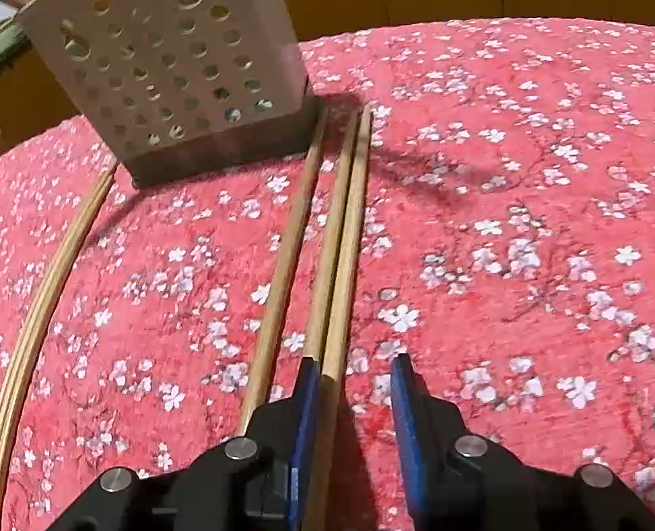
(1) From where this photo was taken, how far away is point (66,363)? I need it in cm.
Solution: About 17.9 centimetres.
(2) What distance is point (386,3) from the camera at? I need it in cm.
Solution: About 111.8 centimetres.
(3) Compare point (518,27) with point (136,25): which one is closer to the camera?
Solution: Point (136,25).
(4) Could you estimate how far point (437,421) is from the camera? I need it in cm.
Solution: About 8.8 centimetres.
